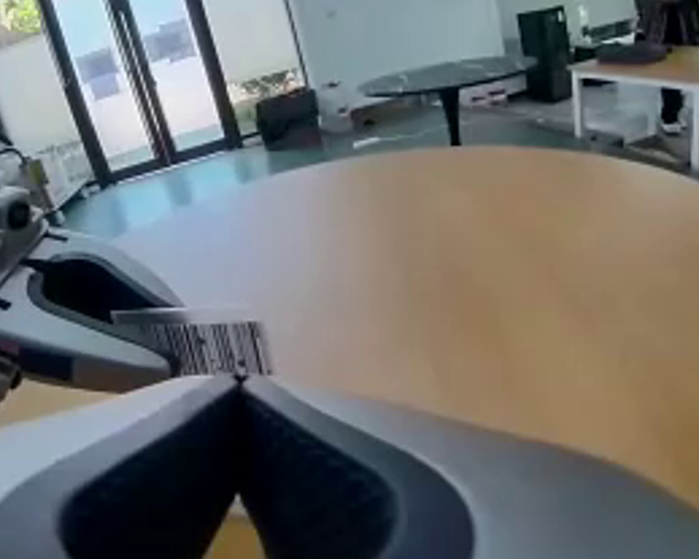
line length the spot at (141, 14) to the spot at (341, 257) (m) = 3.9
line length the spot at (306, 133) to the spot at (52, 265) (m) = 3.7
line length the spot at (589, 14) to the spot at (535, 106) (m) = 1.9
the spot at (341, 257) camera range (m) = 0.5
measured depth of the spot at (52, 265) (m) = 0.2
the spot at (9, 98) distance from lens (m) = 2.8
nearer item, the spot at (141, 14) vs the spot at (535, 106) = spot at (141, 14)
distance from camera to the spot at (589, 14) (m) = 4.1
